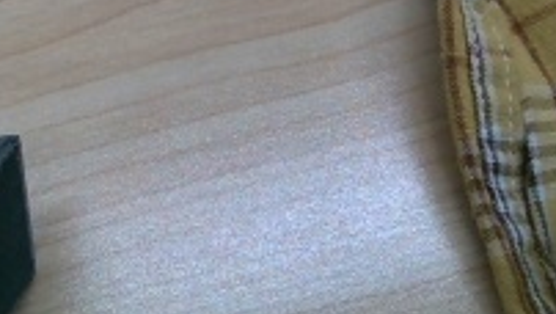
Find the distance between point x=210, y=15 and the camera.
4.8 inches.
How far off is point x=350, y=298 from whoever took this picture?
3.9 inches.
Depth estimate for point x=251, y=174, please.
4.2 inches.
